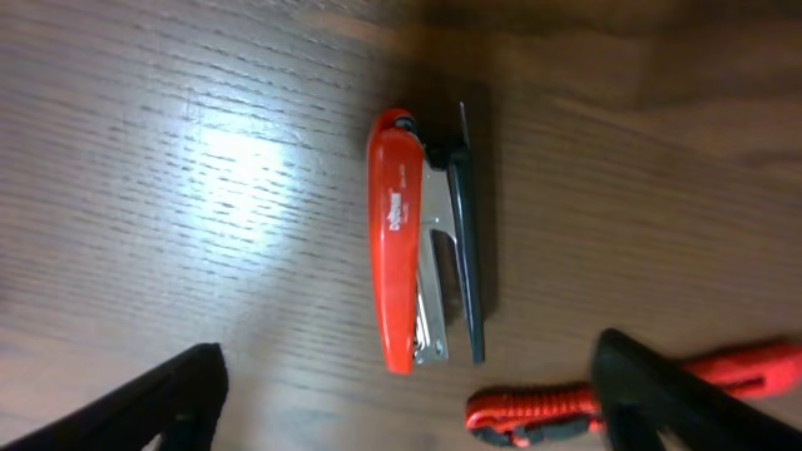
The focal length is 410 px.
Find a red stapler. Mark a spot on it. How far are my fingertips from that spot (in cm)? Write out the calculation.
Where the fingertips would meet: at (396, 373), depth ~ 9.5 cm
Red stapler: at (419, 174), depth ~ 11.3 cm
Forward = object depth - fingertip depth = 11.3 - 9.5 = 1.8 cm
Right of the fingertips ~ 0.6 cm
Down from the fingertips ~ -4.8 cm
Distance = sqrt(forward**2 + right**2 + down**2) = sqrt(1.8**2 + 0.6**2 + (-4.8)**2) = 5.2 cm
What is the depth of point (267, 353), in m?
0.190
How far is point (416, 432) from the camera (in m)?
0.220
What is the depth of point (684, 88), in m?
0.121
